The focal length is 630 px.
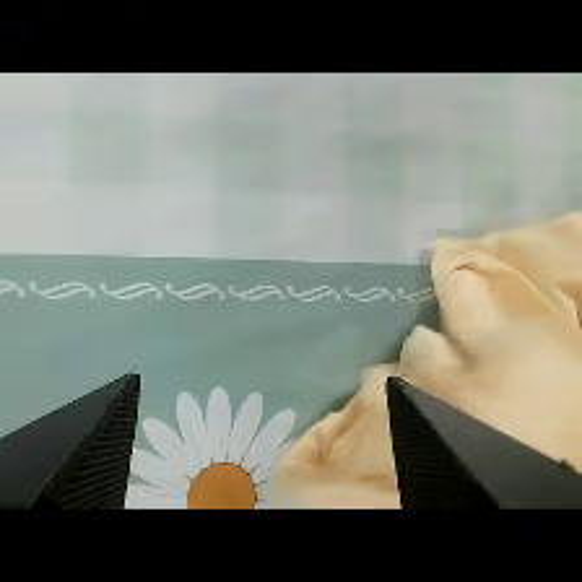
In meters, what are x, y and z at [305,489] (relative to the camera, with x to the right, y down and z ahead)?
(0.019, 0.106, 0.351)

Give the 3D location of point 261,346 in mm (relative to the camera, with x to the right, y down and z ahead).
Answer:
(-6, 26, 351)

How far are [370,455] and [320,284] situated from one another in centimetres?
10.4

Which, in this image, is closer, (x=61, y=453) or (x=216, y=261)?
(x=61, y=453)

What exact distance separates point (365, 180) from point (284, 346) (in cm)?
11.2

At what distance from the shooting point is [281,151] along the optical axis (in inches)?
14.24

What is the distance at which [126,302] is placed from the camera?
33.3 centimetres

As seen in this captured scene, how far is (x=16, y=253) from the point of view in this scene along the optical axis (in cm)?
32.1

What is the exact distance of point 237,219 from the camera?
0.352 meters

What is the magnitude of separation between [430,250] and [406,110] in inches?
3.46

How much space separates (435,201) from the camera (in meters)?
0.386

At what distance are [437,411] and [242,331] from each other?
0.249 m

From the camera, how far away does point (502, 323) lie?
1.244ft

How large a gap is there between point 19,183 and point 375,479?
0.835 feet

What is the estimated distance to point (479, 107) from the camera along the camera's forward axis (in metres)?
0.398

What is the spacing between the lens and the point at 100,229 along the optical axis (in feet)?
1.090

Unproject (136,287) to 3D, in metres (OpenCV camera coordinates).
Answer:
(-0.072, -0.008, 0.335)

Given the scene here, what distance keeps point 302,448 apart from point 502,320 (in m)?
0.145

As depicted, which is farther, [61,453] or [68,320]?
[68,320]

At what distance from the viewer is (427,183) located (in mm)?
386
